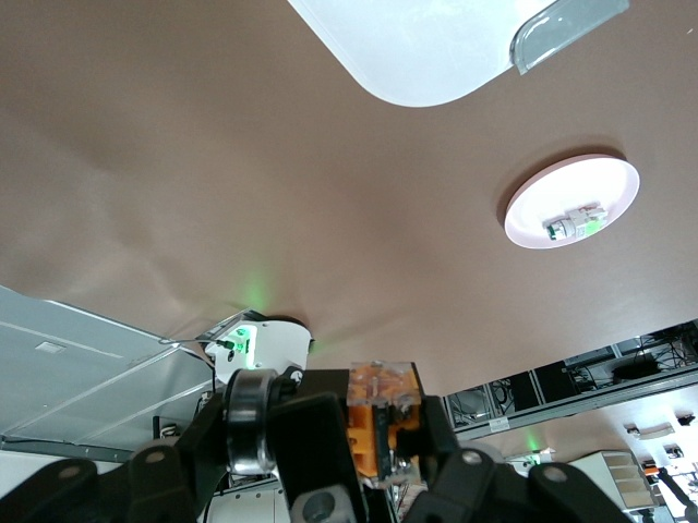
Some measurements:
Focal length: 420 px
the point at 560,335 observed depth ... 1002 mm
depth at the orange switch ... 132 mm
